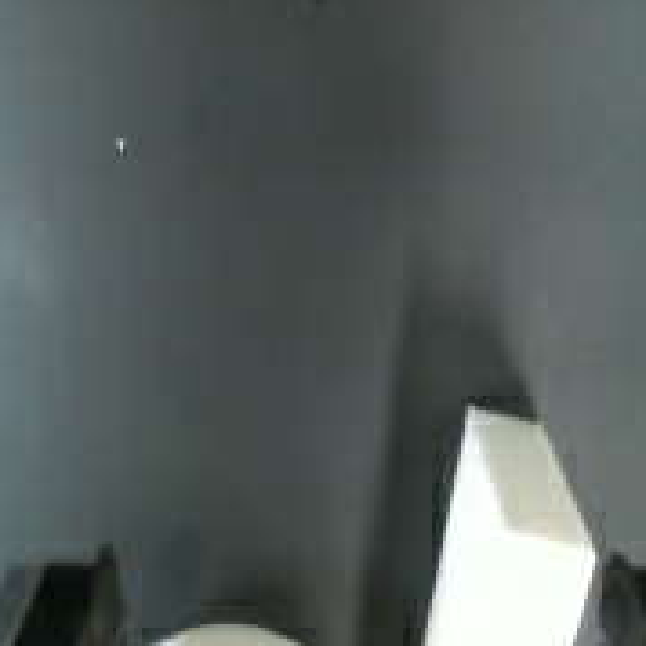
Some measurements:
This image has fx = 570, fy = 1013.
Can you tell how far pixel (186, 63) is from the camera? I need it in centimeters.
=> Measured from the camera, pixel (186, 63) is 12.5 centimeters away.
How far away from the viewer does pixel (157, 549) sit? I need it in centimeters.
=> Seen from the camera, pixel (157, 549) lies at a depth of 15.7 centimeters.
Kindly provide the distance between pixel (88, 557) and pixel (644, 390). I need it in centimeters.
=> distance from pixel (88, 557) to pixel (644, 390) is roughly 15.1 centimeters
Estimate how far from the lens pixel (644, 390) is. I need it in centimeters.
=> From the lens, pixel (644, 390) is about 15.4 centimeters away.
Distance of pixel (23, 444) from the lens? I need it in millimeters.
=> Pixel (23, 444) lies at roughly 146 millimeters from the camera.
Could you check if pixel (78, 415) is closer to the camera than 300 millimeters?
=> yes
